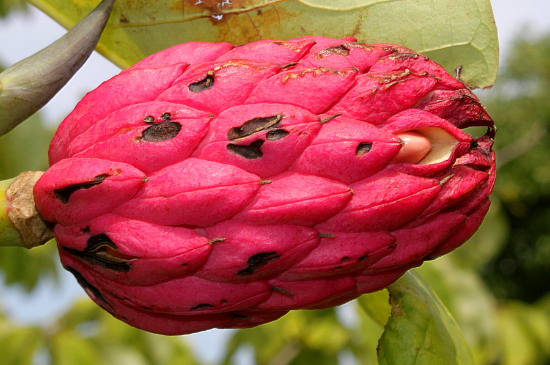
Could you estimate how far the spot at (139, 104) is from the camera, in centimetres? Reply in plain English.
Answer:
The depth of the spot at (139, 104) is 19.2cm.
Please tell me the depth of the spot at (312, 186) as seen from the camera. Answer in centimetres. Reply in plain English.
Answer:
The spot at (312, 186) sits 18.3cm from the camera.
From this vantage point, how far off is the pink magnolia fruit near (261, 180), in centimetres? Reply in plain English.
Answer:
In camera coordinates, the pink magnolia fruit near (261, 180) has a depth of 18.3cm.
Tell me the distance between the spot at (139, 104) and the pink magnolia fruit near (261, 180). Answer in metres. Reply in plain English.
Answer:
Taking depth into account, the spot at (139, 104) and the pink magnolia fruit near (261, 180) are 0.033m apart.
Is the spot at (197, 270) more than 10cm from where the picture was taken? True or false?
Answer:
true
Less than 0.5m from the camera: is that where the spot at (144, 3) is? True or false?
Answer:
true
